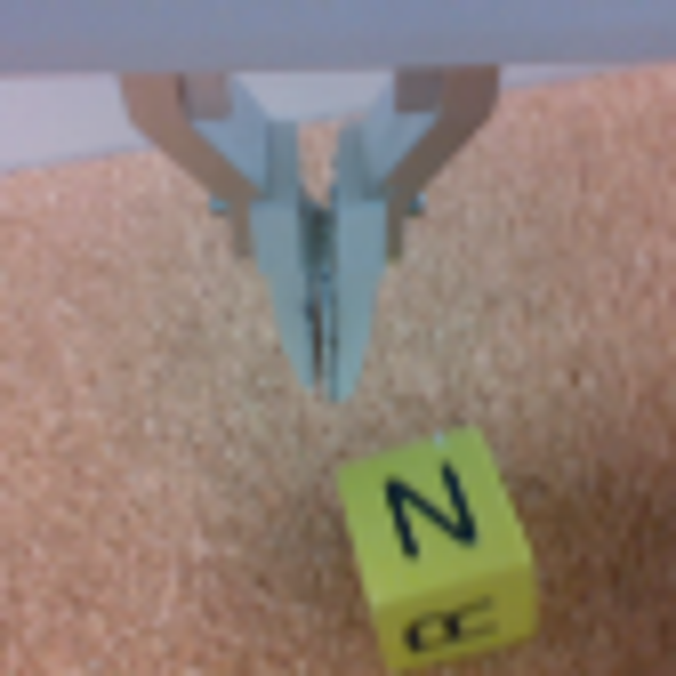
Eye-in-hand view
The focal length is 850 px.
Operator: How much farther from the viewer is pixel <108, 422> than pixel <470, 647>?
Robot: 0.067 meters
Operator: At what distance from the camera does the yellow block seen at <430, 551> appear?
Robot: 0.170 meters
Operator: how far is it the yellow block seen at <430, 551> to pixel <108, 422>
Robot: 0.123 meters
